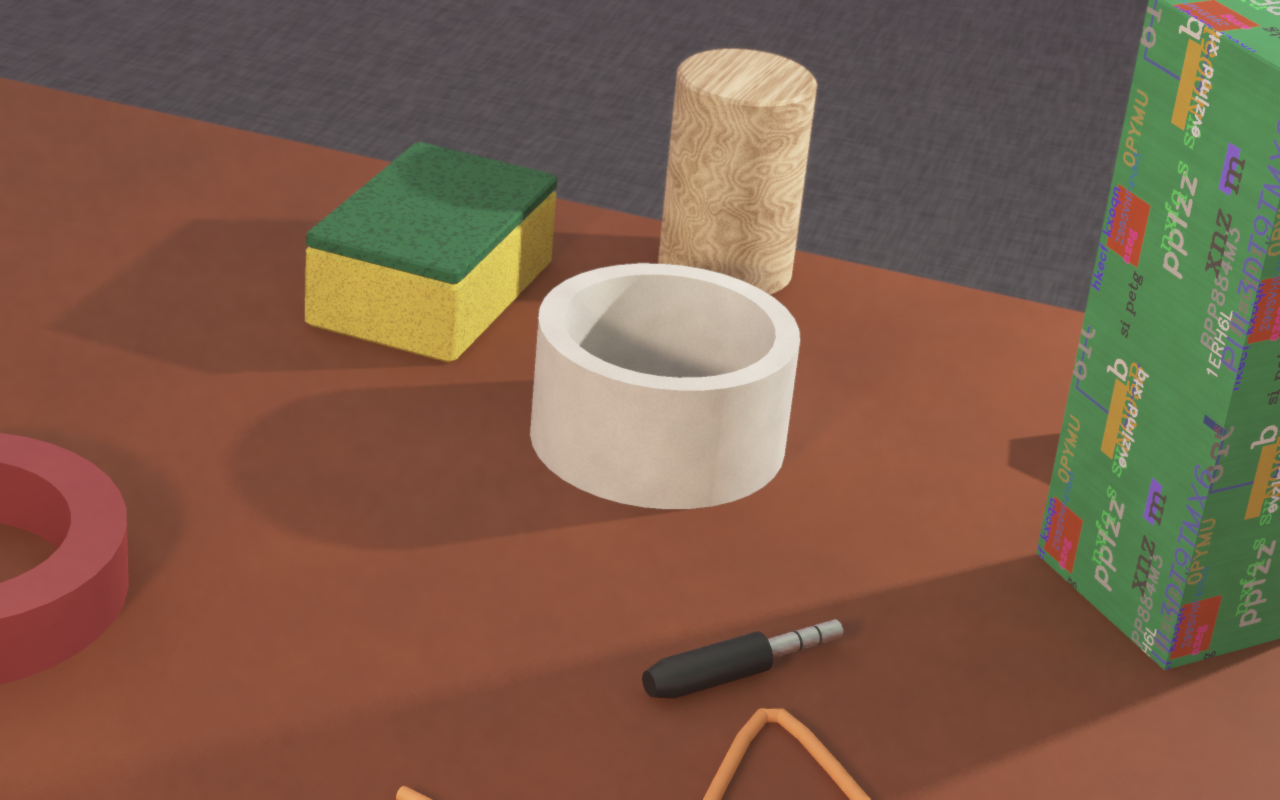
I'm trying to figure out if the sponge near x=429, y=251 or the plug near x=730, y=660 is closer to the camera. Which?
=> the plug
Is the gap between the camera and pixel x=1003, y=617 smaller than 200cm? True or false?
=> true
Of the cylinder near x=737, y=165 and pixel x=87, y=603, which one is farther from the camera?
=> the cylinder near x=737, y=165
